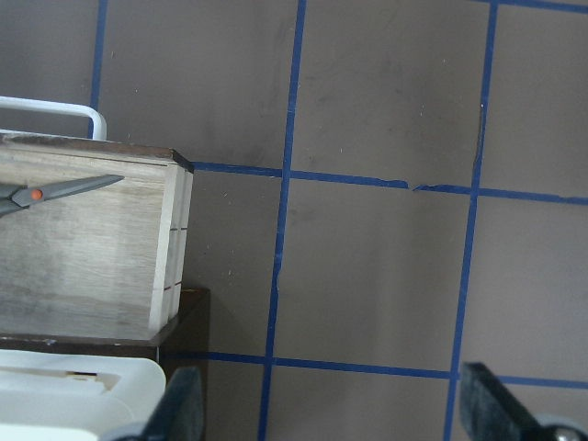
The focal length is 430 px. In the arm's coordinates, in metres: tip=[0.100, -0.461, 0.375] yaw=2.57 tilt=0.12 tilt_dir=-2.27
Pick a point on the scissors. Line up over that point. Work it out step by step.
Scissors: at (16, 197)
Where the gripper would land: (304, 272)
Gap right in the picture ≈ -0.275 m
Gap up in the picture ≈ 0.091 m
Picture right, in the arm's axes = (cos(yaw), sin(yaw)) = (cos(2.57), sin(2.57)) = (-0.841, 0.541)
Picture up, in the arm's axes = (-sin(yaw), cos(yaw)) = (-0.541, -0.841)
Move = gap right * picture right + gap up * picture up = -0.275 * (-0.841, 0.541) + 0.091 * (-0.541, -0.841) = (0.182, -0.225) m
Target = tip + move = (0.100, -0.461) + (0.182, -0.225) = (0.282, -0.686) m
Length of the move = sqrt(0.182^2 + (-0.225)^2) = 0.289 m
Lined up to begin with (within 0.02 m)? 0.289 >= 0.02, so no
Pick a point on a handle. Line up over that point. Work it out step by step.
Handle: at (6, 101)
Where the gripper would land: (304, 272)
Gap right in the picture ≈ -0.265 m
Gap up in the picture ≈ 0.175 m
Picture right, in the arm's axes = (cos(yaw), sin(yaw)) = (cos(2.57), sin(2.57)) = (-0.841, 0.541)
Picture up, in the arm's axes = (-sin(yaw), cos(yaw)) = (-0.541, -0.841)
Move = gap right * picture right + gap up * picture up = -0.265 * (-0.841, 0.541) + 0.175 * (-0.541, -0.841) = (0.128, -0.291) m
Target = tip + move = (0.100, -0.461) + (0.128, -0.291) = (0.228, -0.752) m
Length of the move = sqrt(0.128^2 + (-0.291)^2) = 0.318 m
Lined up to begin with (within 0.02 m)? 0.318 >= 0.02, so no
